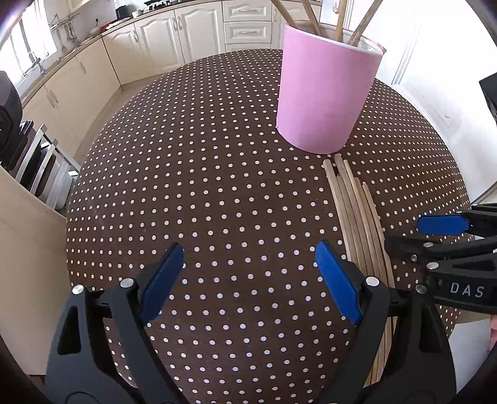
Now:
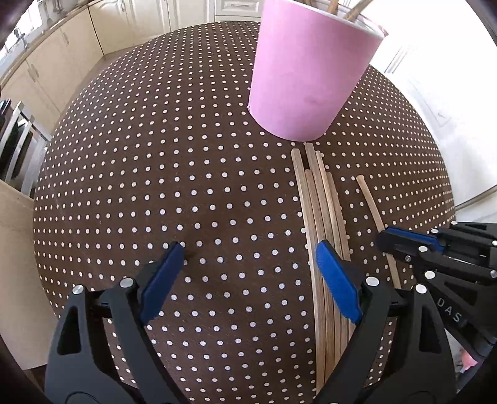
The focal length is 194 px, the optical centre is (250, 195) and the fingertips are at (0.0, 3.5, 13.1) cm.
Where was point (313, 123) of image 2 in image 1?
[333, 136]
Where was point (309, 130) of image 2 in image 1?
[331, 143]
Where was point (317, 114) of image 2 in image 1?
[336, 128]
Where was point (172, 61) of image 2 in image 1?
[201, 89]
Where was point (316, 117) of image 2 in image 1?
[335, 131]
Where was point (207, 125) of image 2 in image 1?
[242, 144]
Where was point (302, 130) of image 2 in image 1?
[325, 143]
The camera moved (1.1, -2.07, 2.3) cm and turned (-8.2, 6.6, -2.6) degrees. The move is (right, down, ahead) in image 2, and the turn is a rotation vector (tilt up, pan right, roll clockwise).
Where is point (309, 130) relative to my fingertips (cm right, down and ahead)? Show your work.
Same point in image 1: (331, 143)
Lens distortion: too large to triangulate
Estimated depth ≈ 15.8 cm
Right of the camera ≈ 5.2 cm
Down from the camera ≈ -5.7 cm
From the fingertips = (right, down, depth) − fingertips = (5.2, -5.7, 15.8) − (0.0, 3.5, 13.1) = (5.2, -9.2, 2.7) cm
Between the fingers? no
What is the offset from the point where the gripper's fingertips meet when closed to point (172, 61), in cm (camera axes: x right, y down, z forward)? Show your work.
Same point in image 1: (201, 89)
Lens distortion: too large to triangulate
Estimated depth ≈ 19.7 cm
Right of the camera ≈ -10.4 cm
Down from the camera ≈ -17.8 cm
From the fingertips = (right, down, depth) − fingertips = (-10.4, -17.8, 19.7) − (0.0, 3.5, 13.1) = (-10.4, -21.3, 6.6) cm
Between the fingers? no
